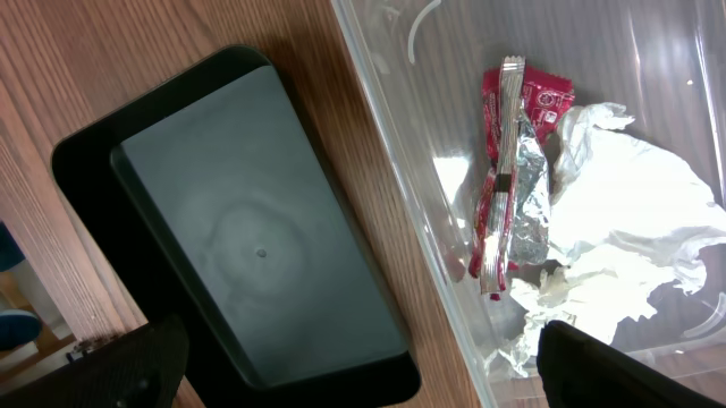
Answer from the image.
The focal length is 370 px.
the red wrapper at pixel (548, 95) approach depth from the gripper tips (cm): 13.0
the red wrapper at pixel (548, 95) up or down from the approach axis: up
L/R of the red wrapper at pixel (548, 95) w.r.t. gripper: right
